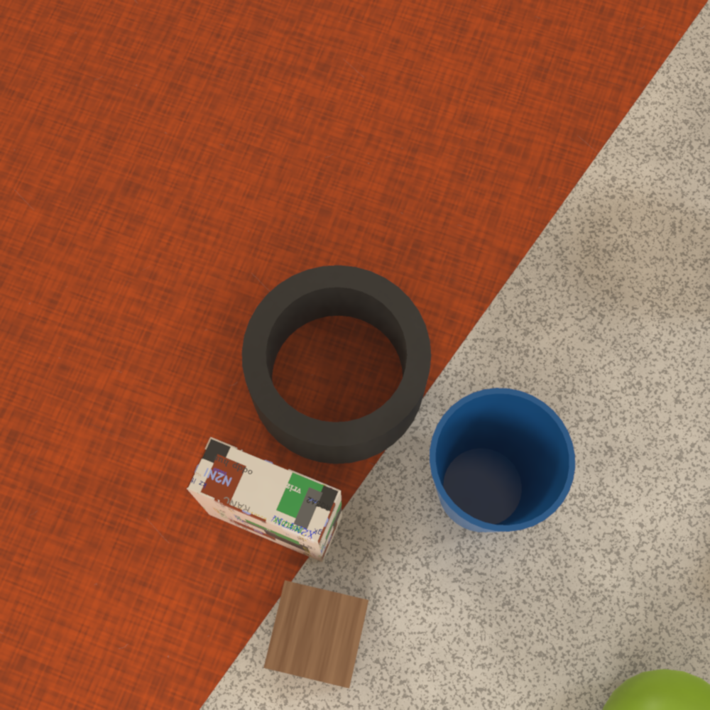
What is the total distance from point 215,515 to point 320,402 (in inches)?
3.47

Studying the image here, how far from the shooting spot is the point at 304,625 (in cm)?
53.0

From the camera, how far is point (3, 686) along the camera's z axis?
1.846 feet

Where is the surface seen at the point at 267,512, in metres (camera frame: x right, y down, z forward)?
(-0.042, 0.075, 0.503)

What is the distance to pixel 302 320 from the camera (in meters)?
0.614

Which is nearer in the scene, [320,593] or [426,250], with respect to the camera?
[320,593]

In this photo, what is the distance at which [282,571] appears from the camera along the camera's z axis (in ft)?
1.906

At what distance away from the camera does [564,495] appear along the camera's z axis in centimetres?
50.8

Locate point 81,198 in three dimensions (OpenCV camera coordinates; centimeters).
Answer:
(-16.8, -9.6, 64.6)

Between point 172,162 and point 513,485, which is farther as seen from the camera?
point 172,162

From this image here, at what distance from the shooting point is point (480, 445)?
59.3 cm

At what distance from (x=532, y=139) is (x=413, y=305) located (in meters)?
0.158

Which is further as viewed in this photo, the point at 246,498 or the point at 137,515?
the point at 137,515

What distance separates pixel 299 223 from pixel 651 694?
33.0 centimetres

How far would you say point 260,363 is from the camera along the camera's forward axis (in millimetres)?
565

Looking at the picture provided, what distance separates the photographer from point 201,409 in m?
0.608

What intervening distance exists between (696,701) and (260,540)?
24.0cm
